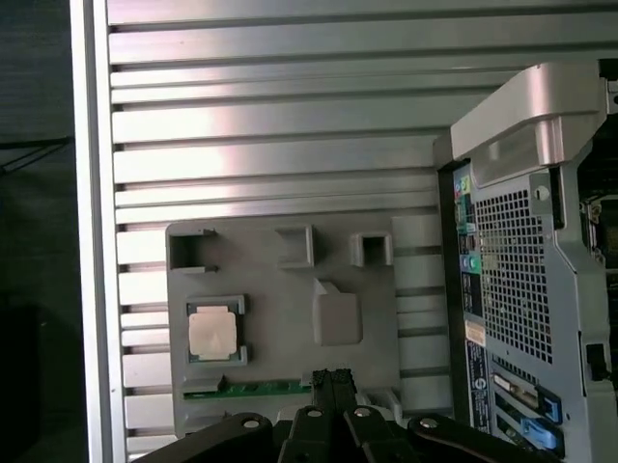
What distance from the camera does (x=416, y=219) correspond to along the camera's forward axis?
37.9 cm

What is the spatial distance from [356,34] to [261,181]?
178 millimetres

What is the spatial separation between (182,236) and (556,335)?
0.987ft

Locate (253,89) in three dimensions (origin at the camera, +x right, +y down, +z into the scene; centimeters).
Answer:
(-5.3, -14.6, 38.0)

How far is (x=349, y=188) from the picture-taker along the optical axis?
37.9 centimetres

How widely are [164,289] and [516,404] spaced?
321 mm

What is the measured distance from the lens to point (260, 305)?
36.7 cm

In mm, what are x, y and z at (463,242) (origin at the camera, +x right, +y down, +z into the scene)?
(143, 7, 350)

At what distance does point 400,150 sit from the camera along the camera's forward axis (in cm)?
38.1

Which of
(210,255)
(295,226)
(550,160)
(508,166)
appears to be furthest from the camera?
(210,255)

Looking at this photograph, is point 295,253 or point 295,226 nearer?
point 295,226

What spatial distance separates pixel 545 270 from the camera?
9.35 inches

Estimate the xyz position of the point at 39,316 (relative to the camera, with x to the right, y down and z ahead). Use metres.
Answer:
(-0.836, 0.254, 1.183)

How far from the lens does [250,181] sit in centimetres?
37.8

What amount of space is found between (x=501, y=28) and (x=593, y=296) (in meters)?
0.31

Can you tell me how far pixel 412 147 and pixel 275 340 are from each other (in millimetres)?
233

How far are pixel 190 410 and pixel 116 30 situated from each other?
1.261 ft

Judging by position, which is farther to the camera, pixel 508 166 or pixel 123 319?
pixel 123 319

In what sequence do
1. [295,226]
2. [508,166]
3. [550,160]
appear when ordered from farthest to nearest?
[295,226]
[508,166]
[550,160]

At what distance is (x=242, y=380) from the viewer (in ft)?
1.19

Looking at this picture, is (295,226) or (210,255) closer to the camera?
(295,226)

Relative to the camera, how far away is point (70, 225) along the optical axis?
47.37 inches

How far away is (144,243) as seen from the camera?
37.4cm
